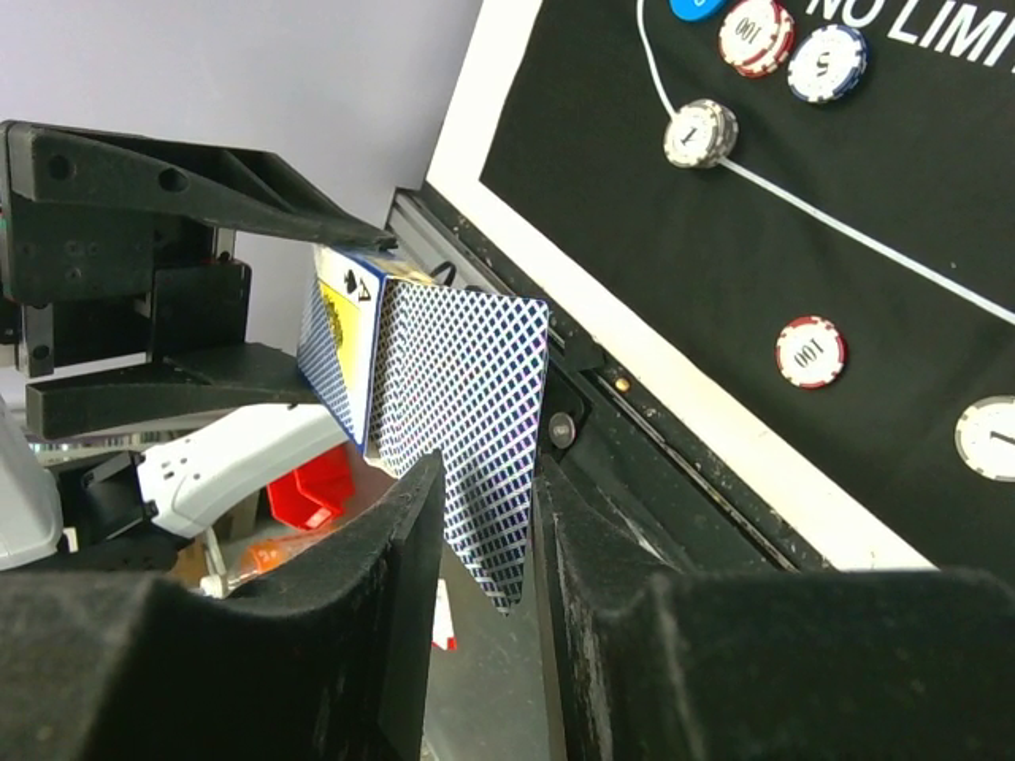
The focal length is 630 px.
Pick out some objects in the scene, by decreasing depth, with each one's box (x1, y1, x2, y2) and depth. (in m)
- white poker chip: [663, 98, 739, 168], 0.395 m
- white poker chip: [776, 315, 847, 390], 0.365 m
- white poker chip: [788, 24, 868, 103], 0.342 m

